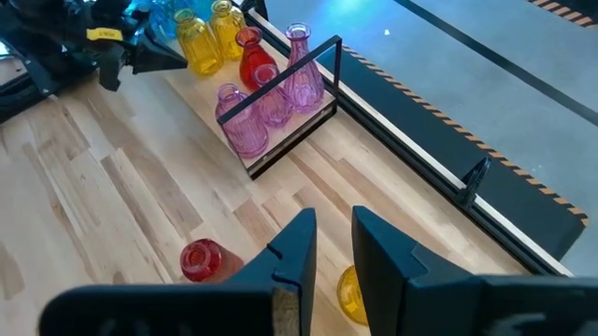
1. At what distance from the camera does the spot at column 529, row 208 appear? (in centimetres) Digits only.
130.4
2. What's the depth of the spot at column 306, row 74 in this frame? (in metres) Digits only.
0.457
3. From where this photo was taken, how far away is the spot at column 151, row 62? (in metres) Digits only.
0.462
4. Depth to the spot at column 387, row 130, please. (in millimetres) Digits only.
537
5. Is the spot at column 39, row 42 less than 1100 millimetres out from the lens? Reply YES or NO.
YES
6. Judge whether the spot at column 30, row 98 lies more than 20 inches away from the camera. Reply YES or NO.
YES
